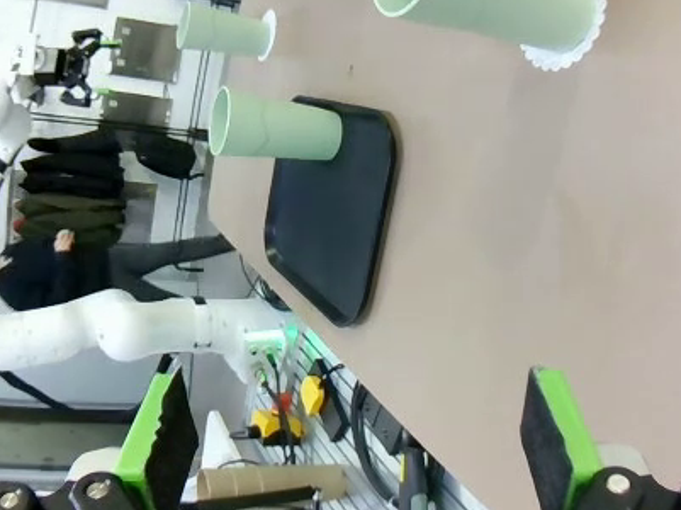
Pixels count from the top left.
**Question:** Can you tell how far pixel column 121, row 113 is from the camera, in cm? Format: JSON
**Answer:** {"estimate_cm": 422.6}

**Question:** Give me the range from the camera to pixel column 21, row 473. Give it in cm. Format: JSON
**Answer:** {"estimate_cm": 471.1}

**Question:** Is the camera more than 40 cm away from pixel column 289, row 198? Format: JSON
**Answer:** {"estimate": true}

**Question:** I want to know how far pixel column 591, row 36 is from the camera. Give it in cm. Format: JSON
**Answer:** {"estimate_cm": 42.7}

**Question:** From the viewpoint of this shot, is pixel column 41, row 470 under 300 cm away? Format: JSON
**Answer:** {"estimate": false}

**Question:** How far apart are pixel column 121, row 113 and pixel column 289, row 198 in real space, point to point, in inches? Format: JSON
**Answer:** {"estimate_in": 147.5}

